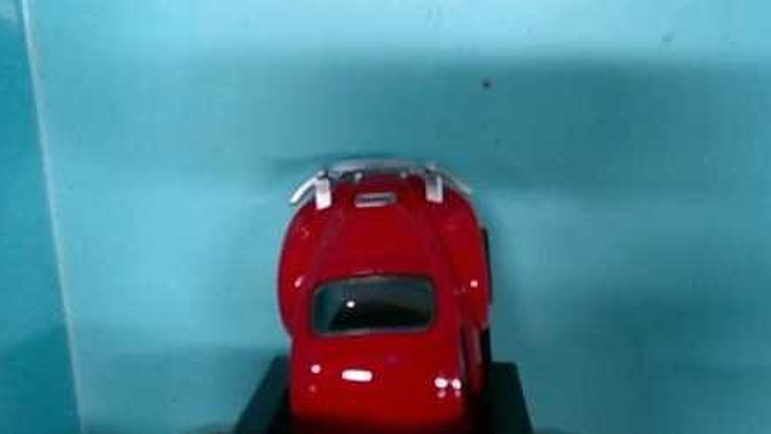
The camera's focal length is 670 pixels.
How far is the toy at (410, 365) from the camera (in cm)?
13.2
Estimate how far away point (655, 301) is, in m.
0.16
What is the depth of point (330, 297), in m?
0.13
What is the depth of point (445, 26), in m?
0.15
